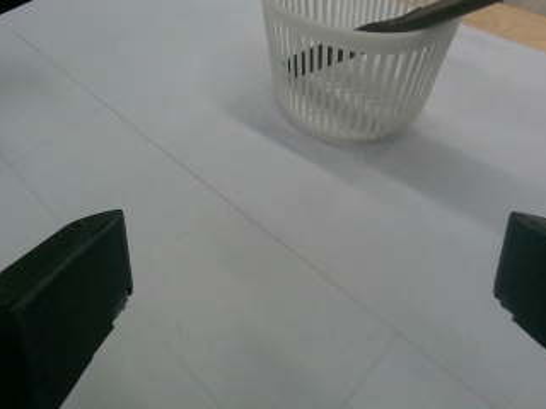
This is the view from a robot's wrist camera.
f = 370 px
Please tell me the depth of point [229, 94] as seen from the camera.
I'd say 332 mm.

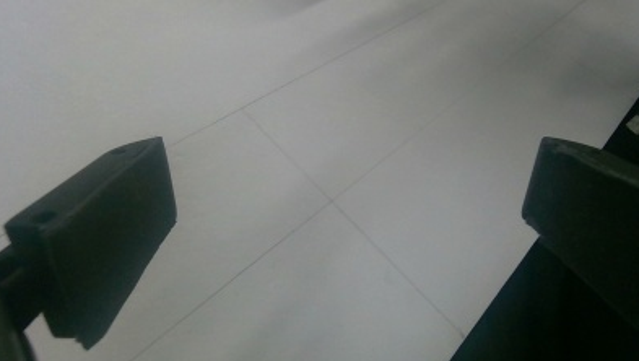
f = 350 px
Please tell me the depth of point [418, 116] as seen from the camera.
I'd say 272 mm.

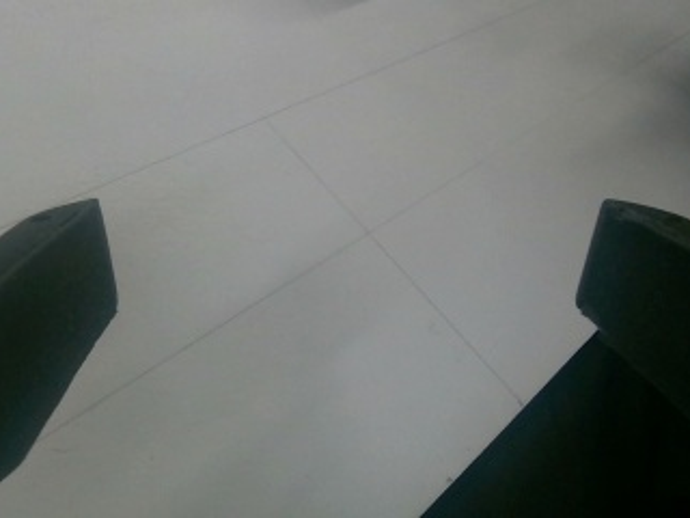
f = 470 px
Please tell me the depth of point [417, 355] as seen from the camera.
I'd say 214 mm.

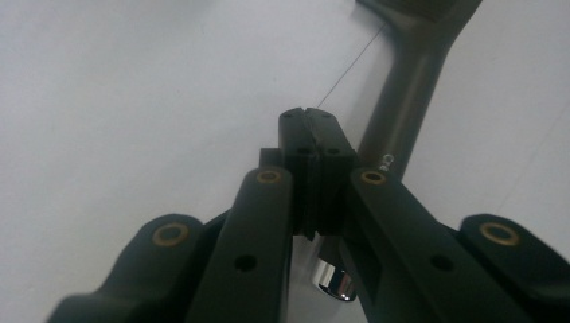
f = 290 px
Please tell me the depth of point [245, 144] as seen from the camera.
I'd say 120 mm.

